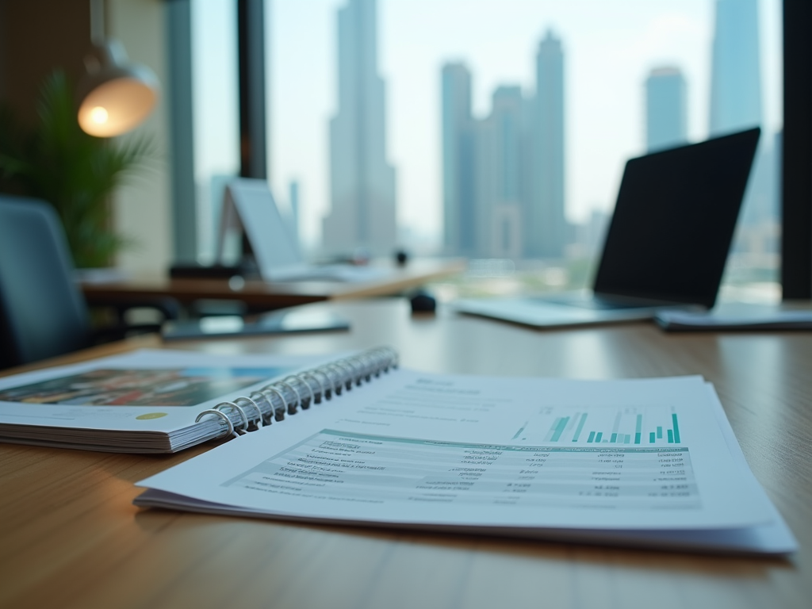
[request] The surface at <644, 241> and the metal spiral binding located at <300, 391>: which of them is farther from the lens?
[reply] surface at <644, 241>
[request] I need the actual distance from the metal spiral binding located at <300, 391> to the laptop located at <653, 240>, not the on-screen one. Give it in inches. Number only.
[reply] 23.2
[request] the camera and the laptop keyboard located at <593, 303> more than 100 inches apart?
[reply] Nope.
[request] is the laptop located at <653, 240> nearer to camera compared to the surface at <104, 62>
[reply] Yep.
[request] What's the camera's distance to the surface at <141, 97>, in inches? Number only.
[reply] 65.9
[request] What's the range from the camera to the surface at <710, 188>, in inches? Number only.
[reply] 43.7
